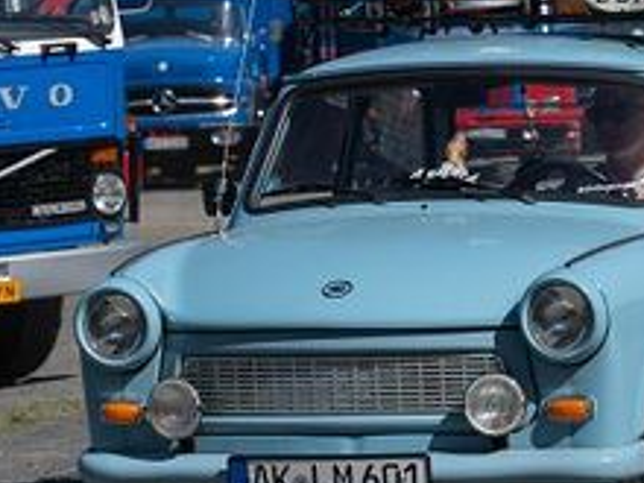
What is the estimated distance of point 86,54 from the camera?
60.9 feet

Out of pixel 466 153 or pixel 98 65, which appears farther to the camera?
pixel 98 65

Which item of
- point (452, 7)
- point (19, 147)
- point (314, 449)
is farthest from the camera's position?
point (19, 147)

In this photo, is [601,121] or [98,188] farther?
[98,188]

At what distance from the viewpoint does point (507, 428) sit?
11280mm

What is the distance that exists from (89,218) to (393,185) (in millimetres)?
6237

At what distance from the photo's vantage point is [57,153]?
60.9 feet

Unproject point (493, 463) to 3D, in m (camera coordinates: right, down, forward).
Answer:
(0.51, 0.66, 11.23)

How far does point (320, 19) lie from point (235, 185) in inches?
45.6

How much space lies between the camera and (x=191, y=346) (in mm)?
11608

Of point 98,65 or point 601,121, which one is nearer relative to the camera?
point 601,121

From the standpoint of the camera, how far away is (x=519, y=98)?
12.8m

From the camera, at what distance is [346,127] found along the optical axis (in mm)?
12896

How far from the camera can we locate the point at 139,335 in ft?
38.4

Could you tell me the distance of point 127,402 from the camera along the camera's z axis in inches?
460

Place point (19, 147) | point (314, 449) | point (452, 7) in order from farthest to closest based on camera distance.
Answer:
1. point (19, 147)
2. point (452, 7)
3. point (314, 449)

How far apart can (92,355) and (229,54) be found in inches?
1100

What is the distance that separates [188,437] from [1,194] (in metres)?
6.96

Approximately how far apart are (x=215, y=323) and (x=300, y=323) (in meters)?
0.31

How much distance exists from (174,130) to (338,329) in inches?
1086

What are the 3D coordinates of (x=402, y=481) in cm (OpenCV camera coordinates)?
(24, 72, 1126)

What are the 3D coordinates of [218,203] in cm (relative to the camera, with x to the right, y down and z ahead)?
(-37, -13, 1326)

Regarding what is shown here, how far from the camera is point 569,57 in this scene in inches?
504
